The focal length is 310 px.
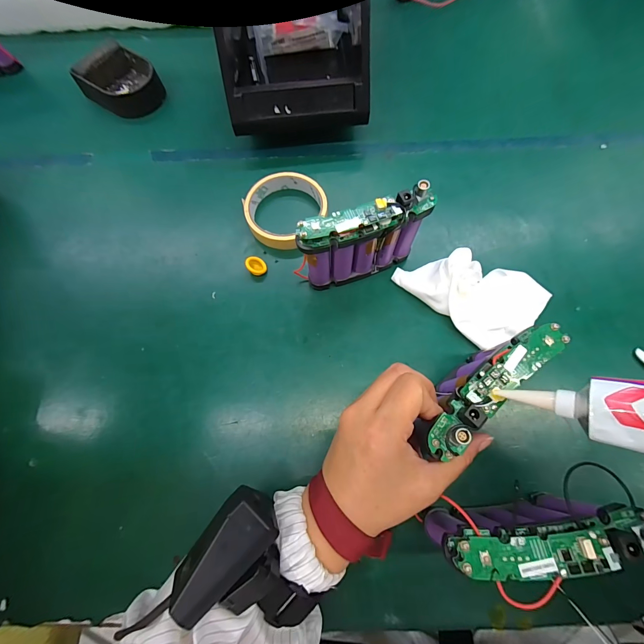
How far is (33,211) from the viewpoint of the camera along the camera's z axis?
0.37 meters

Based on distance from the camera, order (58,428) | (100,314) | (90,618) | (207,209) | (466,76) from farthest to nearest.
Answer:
(466,76)
(207,209)
(100,314)
(58,428)
(90,618)

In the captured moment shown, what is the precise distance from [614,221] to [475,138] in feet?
0.59

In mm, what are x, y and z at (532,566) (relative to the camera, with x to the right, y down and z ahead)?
(112, 130, 167)

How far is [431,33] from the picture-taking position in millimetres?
447

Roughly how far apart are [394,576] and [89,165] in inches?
21.12

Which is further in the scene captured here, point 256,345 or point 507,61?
point 507,61

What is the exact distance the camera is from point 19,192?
380mm

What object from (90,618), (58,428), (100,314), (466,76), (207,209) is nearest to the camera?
(90,618)

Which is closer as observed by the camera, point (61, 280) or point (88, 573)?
point (88, 573)

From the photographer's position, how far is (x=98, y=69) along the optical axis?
1.329 feet

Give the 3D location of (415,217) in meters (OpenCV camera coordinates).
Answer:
(0.077, -0.086, 0.260)

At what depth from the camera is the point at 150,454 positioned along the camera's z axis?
10.98 inches

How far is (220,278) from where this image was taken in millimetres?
335

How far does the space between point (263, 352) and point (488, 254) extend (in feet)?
0.83

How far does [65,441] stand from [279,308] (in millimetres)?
225

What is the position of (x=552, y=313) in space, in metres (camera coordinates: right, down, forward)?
(0.225, -0.009, 0.307)

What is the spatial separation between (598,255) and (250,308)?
36.7 centimetres

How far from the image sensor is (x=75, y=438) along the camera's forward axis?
0.28 m

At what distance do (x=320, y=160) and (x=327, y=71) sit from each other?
6.15 inches

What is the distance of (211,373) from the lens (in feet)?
0.98

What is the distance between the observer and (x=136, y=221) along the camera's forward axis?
360mm
